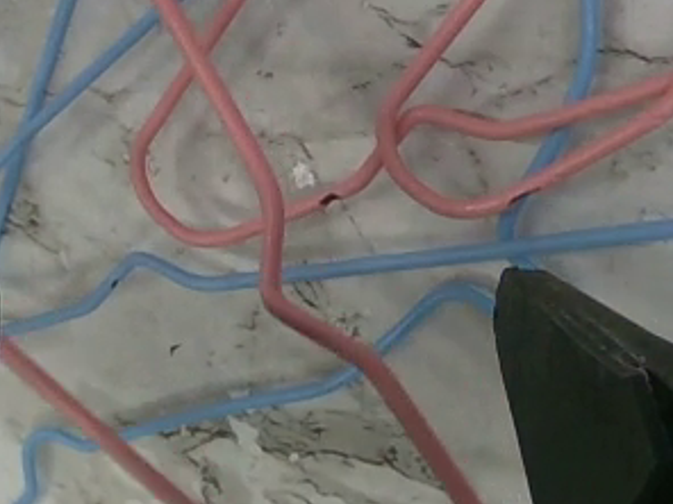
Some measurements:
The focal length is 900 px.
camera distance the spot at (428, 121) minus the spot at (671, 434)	10.7 cm.
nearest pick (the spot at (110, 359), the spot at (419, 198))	The spot at (419, 198).
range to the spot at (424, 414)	23.1 cm.
